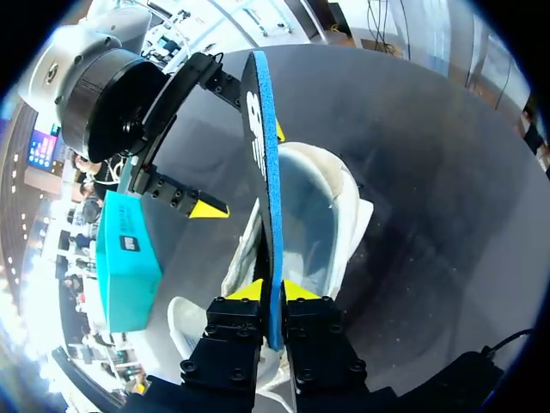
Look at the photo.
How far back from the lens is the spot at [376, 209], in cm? The camera is 17.7 cm from the spot at [376, 209].
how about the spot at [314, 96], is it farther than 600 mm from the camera No
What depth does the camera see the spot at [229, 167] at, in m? I'd estimate 0.303 m.
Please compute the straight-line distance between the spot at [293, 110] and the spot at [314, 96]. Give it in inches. That's roughly 1.7 in.
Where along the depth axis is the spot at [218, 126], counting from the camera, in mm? 355 mm.
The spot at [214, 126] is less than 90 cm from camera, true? Yes
